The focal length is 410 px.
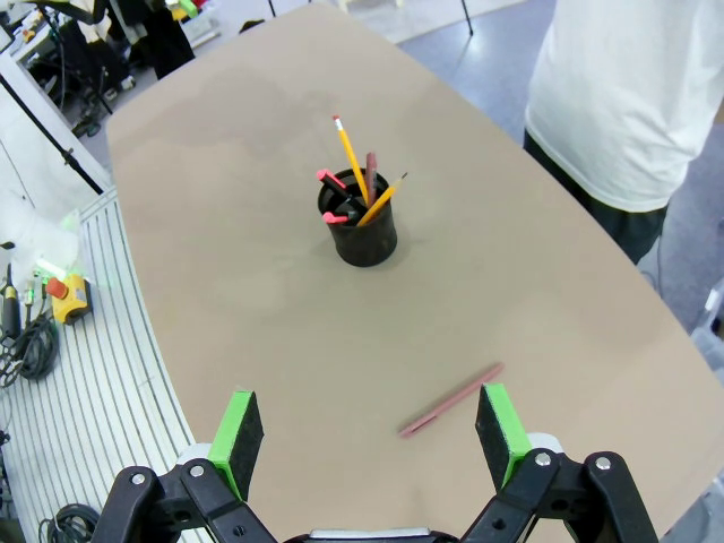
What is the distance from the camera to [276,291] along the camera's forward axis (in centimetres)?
52.8

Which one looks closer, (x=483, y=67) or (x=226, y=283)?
(x=226, y=283)

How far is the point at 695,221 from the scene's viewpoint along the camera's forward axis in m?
1.40

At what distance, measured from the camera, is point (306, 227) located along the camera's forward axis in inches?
22.12

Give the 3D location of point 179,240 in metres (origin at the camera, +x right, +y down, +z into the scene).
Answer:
(-0.283, -0.064, 0.589)

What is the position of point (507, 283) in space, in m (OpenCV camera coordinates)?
(0.179, 0.002, 0.485)

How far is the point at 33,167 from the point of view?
4.226 ft

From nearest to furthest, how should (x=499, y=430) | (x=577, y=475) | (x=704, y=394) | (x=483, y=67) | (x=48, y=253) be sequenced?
(x=577, y=475), (x=499, y=430), (x=704, y=394), (x=48, y=253), (x=483, y=67)

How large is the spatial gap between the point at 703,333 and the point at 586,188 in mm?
963

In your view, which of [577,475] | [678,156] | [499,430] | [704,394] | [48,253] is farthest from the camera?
[48,253]

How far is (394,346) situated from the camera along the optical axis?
475 millimetres

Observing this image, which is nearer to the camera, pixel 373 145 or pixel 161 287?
pixel 161 287

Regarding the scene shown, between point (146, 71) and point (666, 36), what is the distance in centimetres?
312.8

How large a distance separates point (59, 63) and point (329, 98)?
121.30 inches

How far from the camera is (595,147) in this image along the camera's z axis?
0.56 meters

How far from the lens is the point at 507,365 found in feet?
1.46

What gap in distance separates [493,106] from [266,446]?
6.402 ft

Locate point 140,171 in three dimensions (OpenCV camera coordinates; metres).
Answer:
(-0.415, -0.207, 0.673)

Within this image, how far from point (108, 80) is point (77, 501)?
2.83 m

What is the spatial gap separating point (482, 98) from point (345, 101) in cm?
154.2

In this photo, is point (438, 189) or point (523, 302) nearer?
point (523, 302)

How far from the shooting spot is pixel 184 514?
3.78 inches

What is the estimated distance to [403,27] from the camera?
222.7cm
